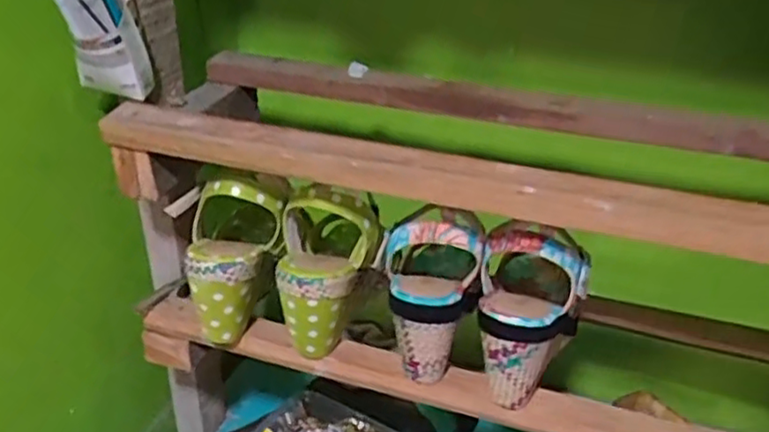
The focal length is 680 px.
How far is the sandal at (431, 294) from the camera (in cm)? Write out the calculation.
Edges: (441, 205), (418, 383)
Actual size ≈ 14.2 cm
Apparent size = sqrt((441 - 418)^2 + (383 - 205)^2) = 179 px
Depth = focal length * actual size / apparent size = 680 * 14.2 / 179 = 53.9 cm
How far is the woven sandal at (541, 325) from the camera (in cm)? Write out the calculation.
Edges: (542, 223), (515, 409)
Actual size ≈ 14.8 cm
Apparent size = sqrt((542 - 515)^2 + (409 - 223)^2) = 188 px
Depth = focal length * actual size / apparent size = 680 * 14.8 / 188 = 53.5 cm
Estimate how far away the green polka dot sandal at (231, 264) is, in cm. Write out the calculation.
Edges: (258, 174), (217, 345)
Actual size ≈ 15.0 cm
Apparent size = sqrt((258 - 217)^2 + (345 - 174)^2) = 176 px
Depth = focal length * actual size / apparent size = 680 * 15.0 / 176 = 58.0 cm
